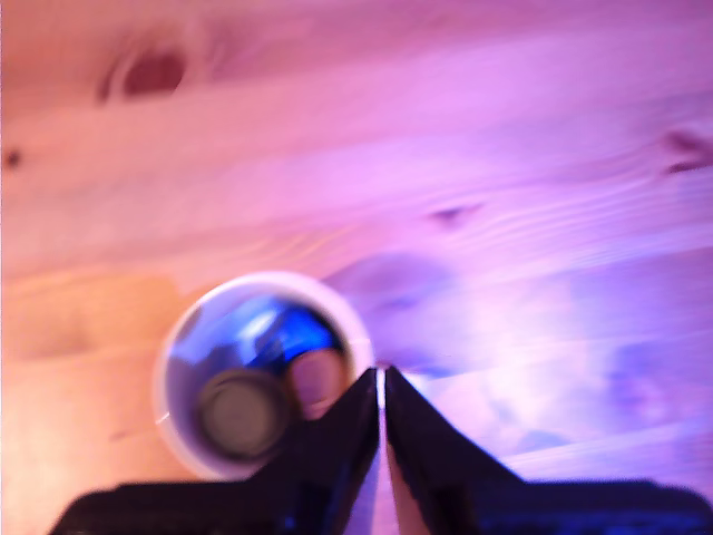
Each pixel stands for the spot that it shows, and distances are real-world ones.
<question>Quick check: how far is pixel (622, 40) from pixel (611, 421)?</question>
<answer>23.5 cm.</answer>
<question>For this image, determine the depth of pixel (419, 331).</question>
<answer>29.0 cm.</answer>
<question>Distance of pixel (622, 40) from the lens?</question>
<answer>32.0 cm.</answer>
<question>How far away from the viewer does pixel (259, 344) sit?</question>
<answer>26.7 cm.</answer>
